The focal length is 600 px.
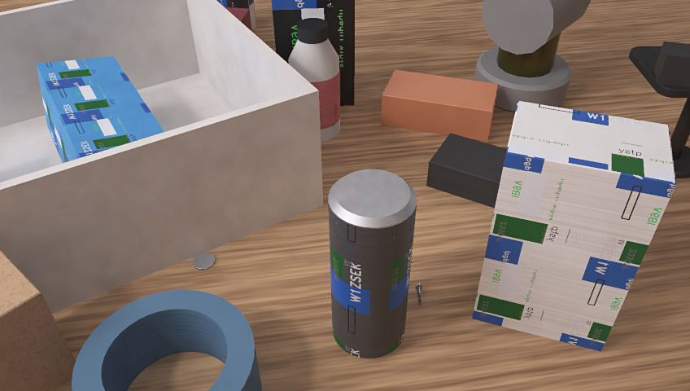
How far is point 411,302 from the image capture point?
1.518 feet

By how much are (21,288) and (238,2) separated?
0.53m

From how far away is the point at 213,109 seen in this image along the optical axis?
2.207ft

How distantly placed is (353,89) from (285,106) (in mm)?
217

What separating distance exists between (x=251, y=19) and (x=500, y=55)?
1.131ft

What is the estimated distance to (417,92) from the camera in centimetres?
63.1

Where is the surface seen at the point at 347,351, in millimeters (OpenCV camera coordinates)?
(1, 110, 422)

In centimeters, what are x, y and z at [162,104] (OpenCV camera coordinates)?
(-20.8, -10.3, 68.1)

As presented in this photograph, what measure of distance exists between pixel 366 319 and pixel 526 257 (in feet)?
0.37

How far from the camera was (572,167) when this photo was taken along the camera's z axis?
1.122ft

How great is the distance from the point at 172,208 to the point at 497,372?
268 mm

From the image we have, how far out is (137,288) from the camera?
18.72 inches

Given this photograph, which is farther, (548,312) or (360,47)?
(360,47)

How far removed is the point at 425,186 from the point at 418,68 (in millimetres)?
235

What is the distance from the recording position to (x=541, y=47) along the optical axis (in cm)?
63.6

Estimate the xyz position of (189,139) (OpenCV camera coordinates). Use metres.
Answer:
(-0.113, -0.041, 0.436)

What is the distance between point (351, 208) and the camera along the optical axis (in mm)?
345

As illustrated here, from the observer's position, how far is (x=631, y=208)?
0.35 m

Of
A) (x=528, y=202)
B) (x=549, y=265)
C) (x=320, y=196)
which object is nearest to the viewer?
(x=528, y=202)

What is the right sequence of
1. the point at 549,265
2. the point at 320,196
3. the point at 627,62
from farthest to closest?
the point at 627,62 → the point at 320,196 → the point at 549,265

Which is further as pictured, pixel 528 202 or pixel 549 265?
pixel 549 265

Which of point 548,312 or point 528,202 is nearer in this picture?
point 528,202

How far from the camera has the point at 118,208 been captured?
0.44 meters
